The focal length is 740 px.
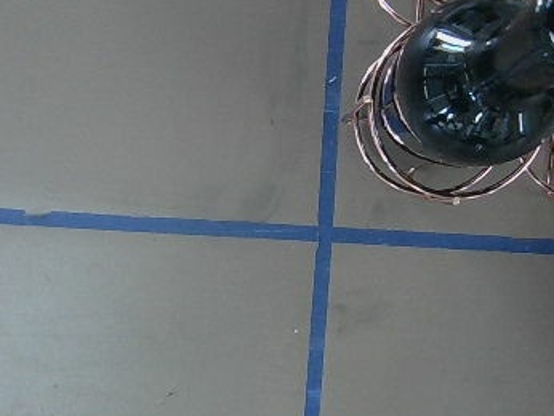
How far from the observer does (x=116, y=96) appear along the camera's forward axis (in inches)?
18.34

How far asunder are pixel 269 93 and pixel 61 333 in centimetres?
20.3

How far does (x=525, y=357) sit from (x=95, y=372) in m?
0.279

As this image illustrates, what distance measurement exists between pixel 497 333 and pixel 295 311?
5.15 inches

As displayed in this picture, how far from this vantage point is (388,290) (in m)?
0.471

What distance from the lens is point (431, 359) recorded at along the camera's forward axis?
1.552 feet

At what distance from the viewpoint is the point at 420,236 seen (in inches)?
18.49

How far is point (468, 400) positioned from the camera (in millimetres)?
474

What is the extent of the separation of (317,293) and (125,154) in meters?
0.150

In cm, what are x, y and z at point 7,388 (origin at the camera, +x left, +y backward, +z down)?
(17.5, -47.4, 11.7)

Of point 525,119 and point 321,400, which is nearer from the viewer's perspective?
point 525,119

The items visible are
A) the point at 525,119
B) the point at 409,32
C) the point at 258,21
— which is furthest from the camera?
the point at 258,21

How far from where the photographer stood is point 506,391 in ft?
1.555

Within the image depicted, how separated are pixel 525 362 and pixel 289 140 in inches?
8.25

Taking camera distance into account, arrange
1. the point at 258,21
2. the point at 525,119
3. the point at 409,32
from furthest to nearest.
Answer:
the point at 258,21
the point at 409,32
the point at 525,119

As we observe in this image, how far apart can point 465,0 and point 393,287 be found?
215mm

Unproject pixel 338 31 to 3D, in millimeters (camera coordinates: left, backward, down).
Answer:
(-38, -464, -109)

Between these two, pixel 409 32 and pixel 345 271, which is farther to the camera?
pixel 345 271

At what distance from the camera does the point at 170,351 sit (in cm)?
47.3

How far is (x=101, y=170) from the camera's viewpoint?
0.468 m

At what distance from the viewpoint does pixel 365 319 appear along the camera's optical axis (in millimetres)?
472

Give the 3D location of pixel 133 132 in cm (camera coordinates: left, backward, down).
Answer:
(9.0, -46.7, -4.7)
